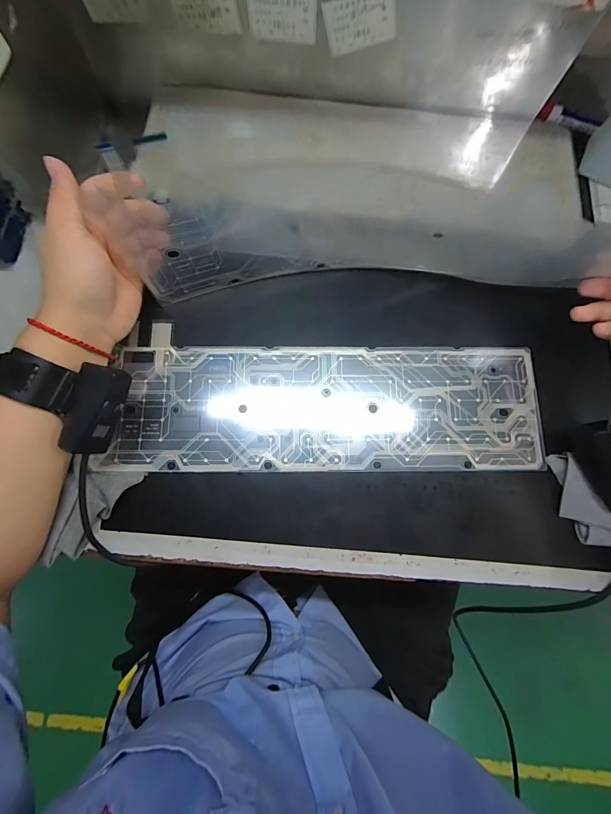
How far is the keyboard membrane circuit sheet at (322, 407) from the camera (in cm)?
32.3
